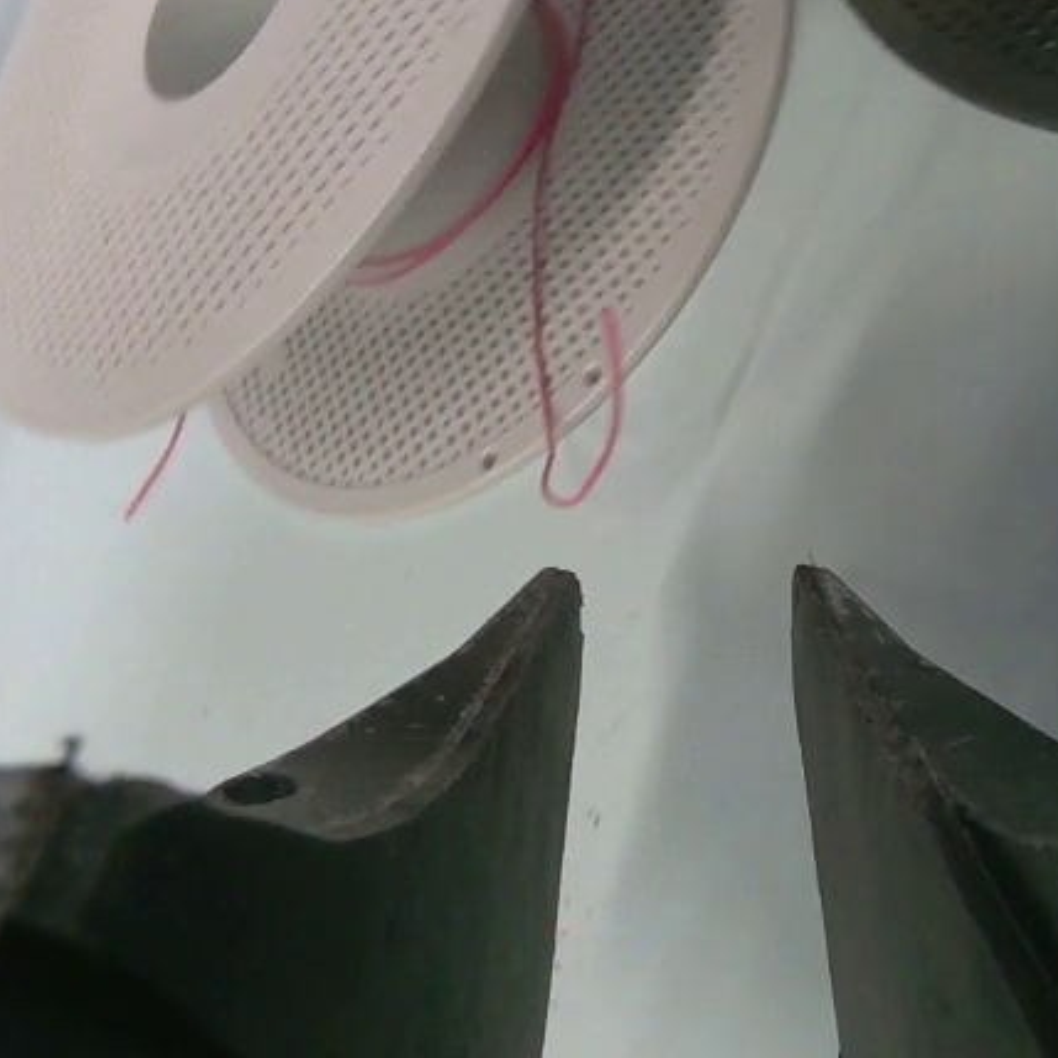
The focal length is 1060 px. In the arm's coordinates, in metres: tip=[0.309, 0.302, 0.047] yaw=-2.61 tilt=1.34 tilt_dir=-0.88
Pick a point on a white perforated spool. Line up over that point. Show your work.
White perforated spool: at (378, 418)
Spot straight below the gripper: (798, 638)
Gap right in the picture ≈ -0.105 m
Gap up in the picture ≈ 0.066 m
Picture right, in the arm's axes = (cos(yaw), sin(yaw)) = (cos(-2.61), sin(-2.61)) = (-0.862, -0.507)
Picture up, in the arm's axes = (-sin(yaw), cos(yaw)) = (0.507, -0.862)
Move = gap right × picture right + gap up × picture up = -0.105 × (-0.862, -0.507) + 0.066 × (0.507, -0.862) = (0.124, -0.004) m
Target = tip + move = (0.309, 0.302) + (0.124, -0.004) = (0.433, 0.298) m
Distance to move = √(0.124² + (-0.004)²) = 0.124 m
Lined up already (within 0.02 m)? 0.124 ≥ 0.02, so no
